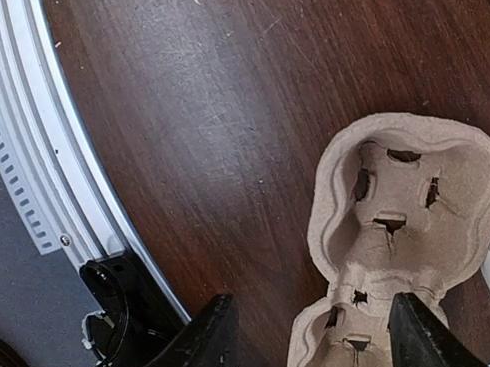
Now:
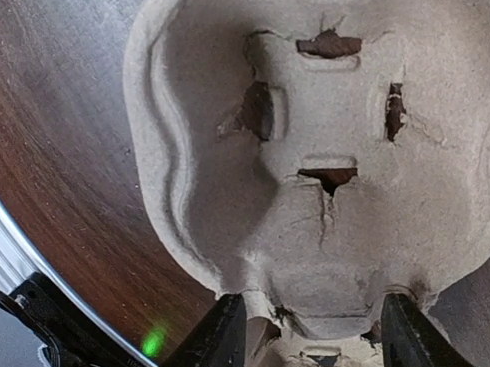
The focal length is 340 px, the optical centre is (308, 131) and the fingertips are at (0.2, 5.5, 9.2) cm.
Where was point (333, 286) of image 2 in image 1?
[396, 282]
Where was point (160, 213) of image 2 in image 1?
[318, 238]
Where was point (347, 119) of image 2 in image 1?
[406, 194]
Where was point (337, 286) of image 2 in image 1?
[398, 282]
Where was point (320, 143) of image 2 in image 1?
[389, 205]
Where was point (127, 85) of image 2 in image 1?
[322, 174]
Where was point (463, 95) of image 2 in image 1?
[470, 193]
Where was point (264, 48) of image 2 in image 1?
[369, 150]
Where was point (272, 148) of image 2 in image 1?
[362, 205]
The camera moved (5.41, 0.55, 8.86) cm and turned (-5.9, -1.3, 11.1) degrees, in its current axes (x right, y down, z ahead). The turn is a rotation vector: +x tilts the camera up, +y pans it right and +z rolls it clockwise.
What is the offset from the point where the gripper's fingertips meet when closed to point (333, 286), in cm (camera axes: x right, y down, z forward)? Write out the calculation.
Match in image 1: (396, 282)
Lens distortion: too large to triangulate
Depth ≈ 9.0 cm
Right of the camera ≈ 0.7 cm
Down from the camera ≈ 4.4 cm
From the fingertips = (right, down, depth) − fingertips = (0.7, 4.4, 9.0) − (0.2, 5.5, 9.2) = (0.5, -1.1, -0.2) cm
Would closing now pinch that exact spot? yes
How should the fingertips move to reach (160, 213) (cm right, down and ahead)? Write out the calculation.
Match in image 1: (318, 238)
Lens distortion: noticeable, but triangulation still works here
Corrected for the turn = (318, 238) rotated by (5.9, 1.3, -11.1) degrees = (342, 196)
Disparity in x = 342 − 160 = 182 px
Pixels from centre = 342 − 308 = 34 px
Depth = (focal length × move right − pixels from centre × move ahead) ÷ disparity = (340 × 5.41 − 34 × 8.86) ÷ 182 = (1839.4 − 301.24) ÷ 182 = 1538.16 ÷ 182 = 8.5 cm
Right of the camera ≈ -4.0 cm
Down from the camera ≈ 2.2 cm
From the fingertips = (right, down, depth) − fingertips = (-4.0, 2.2, 8.5) − (0.2, 5.5, 9.2) = (-4.2, -3.3, -0.7) cm
Would closing now pinch that exact spot? no
